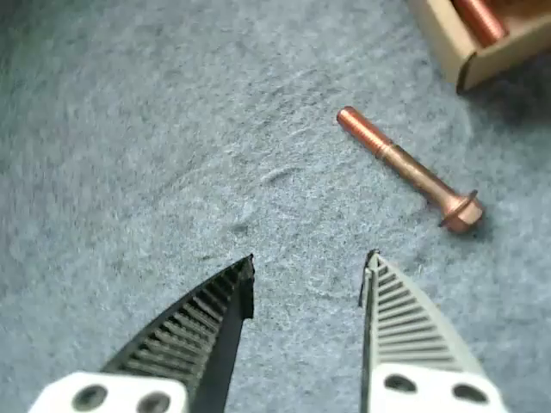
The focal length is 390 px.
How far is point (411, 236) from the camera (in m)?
0.171
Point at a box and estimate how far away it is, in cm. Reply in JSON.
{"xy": [498, 52], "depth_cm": 12.0}
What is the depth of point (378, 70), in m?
0.174
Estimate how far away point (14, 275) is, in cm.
29.1
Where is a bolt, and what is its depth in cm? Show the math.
Position in the image: (408, 168)
Opposite edges: (350, 134), (478, 221)
Size in the image = √((478 - 350)² + (221 - 134)²) = 155 px
True size ≈ 6.5 cm
Depth = focal length · true size / size in the image = 390 · 6.5 / 155 = 16.4 cm
